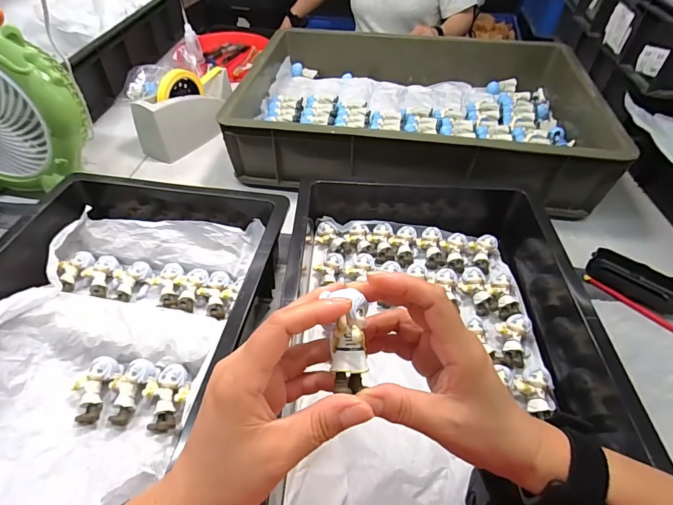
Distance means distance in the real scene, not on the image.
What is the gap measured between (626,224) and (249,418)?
607 millimetres

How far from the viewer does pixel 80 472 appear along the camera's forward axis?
1.103 ft

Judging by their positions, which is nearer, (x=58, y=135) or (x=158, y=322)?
(x=158, y=322)

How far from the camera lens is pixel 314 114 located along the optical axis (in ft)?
2.282

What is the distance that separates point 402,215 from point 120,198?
0.412 m

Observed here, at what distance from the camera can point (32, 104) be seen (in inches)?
19.21

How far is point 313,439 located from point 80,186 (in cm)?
46.0

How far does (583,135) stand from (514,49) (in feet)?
0.803

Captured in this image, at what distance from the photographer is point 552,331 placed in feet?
1.461

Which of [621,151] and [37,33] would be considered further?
[37,33]

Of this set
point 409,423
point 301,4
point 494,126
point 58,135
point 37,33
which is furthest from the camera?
point 301,4

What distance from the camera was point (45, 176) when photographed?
544 millimetres

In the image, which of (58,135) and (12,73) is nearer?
(12,73)

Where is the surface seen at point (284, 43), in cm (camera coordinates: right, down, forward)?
(-10.4, -41.9, 78.5)

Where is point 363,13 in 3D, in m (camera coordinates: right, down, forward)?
(0.075, -0.657, 1.083)

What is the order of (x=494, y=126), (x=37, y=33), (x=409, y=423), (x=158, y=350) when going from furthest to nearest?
(x=37, y=33) → (x=494, y=126) → (x=158, y=350) → (x=409, y=423)

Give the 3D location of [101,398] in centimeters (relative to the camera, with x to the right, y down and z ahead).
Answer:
(-22.6, 14.0, 37.2)

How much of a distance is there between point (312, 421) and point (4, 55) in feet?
1.810

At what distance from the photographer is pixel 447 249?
1.719 ft

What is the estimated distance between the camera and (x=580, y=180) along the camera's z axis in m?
0.566

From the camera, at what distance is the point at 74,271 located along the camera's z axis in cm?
47.0

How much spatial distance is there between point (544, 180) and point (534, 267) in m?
0.127

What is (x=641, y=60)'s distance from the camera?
609 mm
